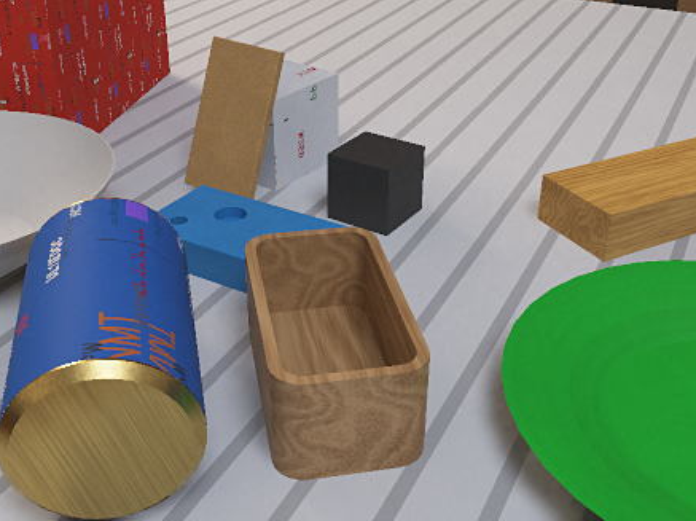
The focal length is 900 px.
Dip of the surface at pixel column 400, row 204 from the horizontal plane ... 90°
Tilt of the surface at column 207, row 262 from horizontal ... 90°
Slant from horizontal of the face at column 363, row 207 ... 90°
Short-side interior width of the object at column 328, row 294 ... 4.9 cm
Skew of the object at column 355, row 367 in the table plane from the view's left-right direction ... 79°
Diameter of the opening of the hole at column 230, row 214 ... 1.7 cm
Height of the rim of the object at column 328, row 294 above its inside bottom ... 3.9 cm
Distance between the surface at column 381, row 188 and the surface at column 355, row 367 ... 12.6 cm
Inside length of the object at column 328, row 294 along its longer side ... 9.8 cm
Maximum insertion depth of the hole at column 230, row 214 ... 0.6 cm
